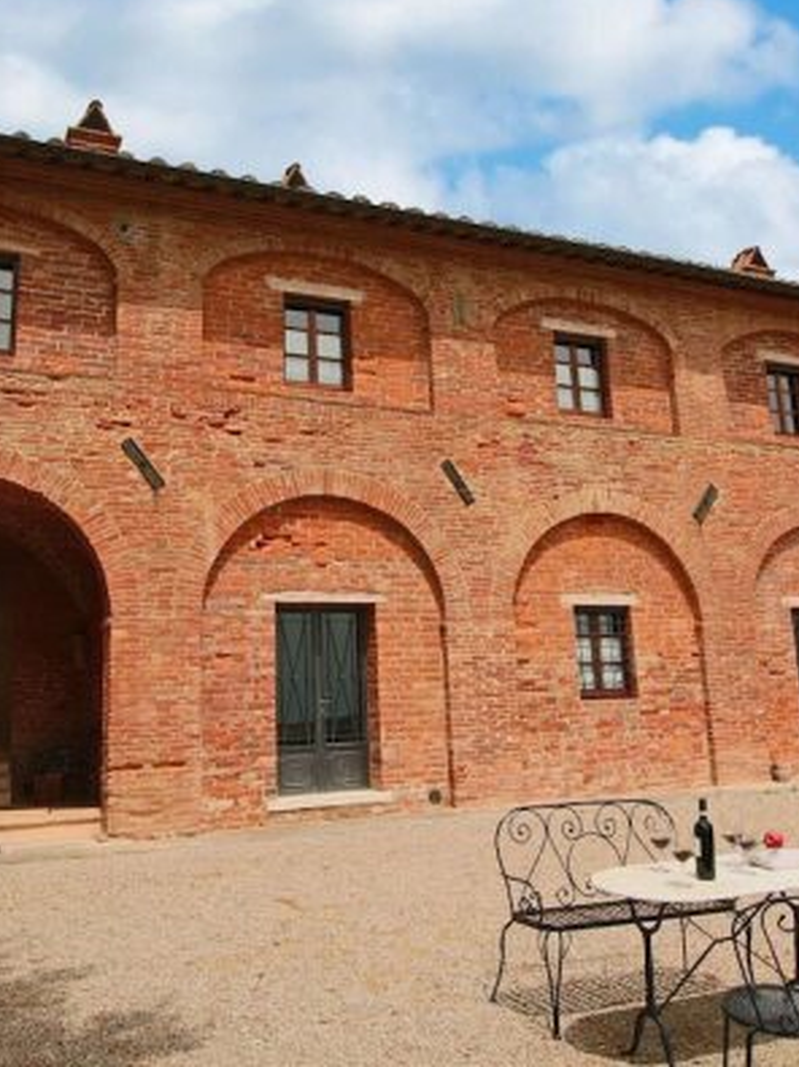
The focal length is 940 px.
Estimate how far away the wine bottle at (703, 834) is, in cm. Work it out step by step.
Edge pixels: (702, 797), (706, 881)
Actual size ~ 38.2 cm
Size in the image = sqrt((706 - 702)**2 + (881 - 797)**2) = 84 px
Depth = focal length * actual size / size in the image = 940 * 38.2 / 84 = 427.5 cm
